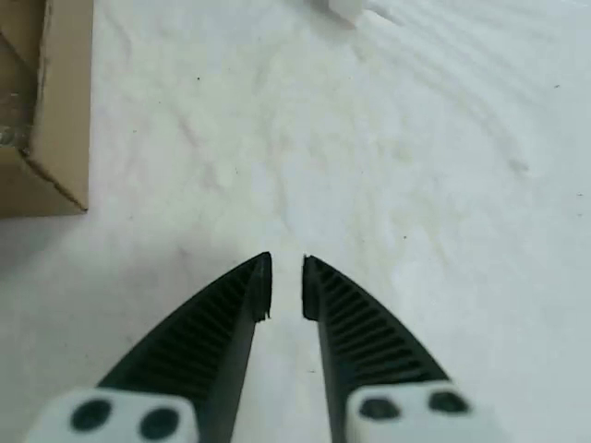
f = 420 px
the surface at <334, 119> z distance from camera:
23.1 centimeters
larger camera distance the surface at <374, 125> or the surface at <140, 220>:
the surface at <374, 125>
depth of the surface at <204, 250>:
19.4 centimeters
